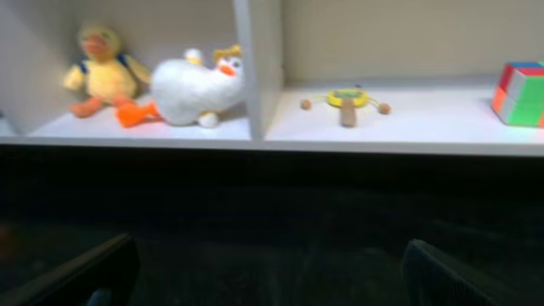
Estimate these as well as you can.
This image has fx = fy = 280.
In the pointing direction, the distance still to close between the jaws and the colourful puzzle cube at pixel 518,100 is 18.5cm.
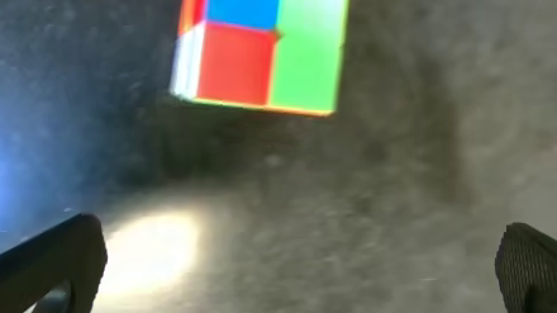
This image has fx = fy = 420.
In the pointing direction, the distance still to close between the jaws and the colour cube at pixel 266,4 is 6.0cm.
